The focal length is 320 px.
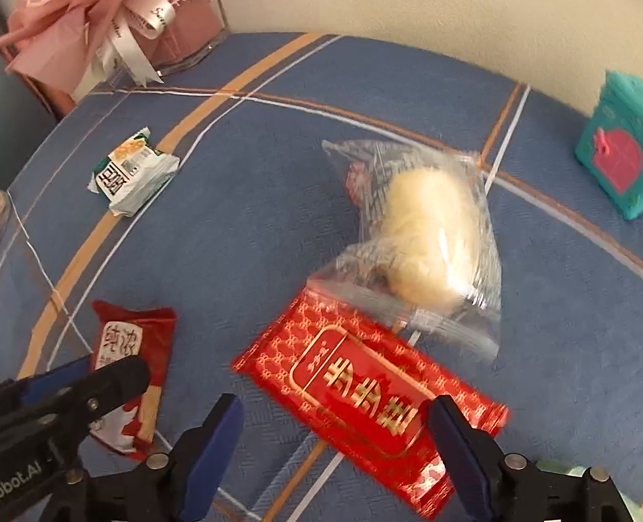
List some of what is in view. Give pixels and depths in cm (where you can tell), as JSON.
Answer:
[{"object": "pale bun", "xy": [423, 232], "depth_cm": 10.4}, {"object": "teal house-shaped tin", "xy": [636, 162]}]

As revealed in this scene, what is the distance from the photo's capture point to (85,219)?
217 mm

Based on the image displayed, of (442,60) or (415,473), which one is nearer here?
(415,473)

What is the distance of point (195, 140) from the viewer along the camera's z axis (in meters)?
0.224

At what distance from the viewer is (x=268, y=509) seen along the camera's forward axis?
0.109 metres

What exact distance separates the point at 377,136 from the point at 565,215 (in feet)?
0.423

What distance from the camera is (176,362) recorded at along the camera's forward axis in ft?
0.484

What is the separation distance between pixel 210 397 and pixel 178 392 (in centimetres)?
2.0

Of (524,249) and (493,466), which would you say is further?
(524,249)

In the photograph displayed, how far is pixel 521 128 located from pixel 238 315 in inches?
9.14

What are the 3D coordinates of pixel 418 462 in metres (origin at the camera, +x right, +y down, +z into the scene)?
(0.039, 0.080, 0.104)

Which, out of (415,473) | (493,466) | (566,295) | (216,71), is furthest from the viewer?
(216,71)

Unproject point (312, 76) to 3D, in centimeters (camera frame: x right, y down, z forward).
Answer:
(-1.0, -16.4, 24.3)

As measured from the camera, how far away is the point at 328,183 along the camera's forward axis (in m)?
0.180

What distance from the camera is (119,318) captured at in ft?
0.444

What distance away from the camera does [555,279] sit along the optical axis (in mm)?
133

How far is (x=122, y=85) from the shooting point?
0.349 metres

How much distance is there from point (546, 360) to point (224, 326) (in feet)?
0.527
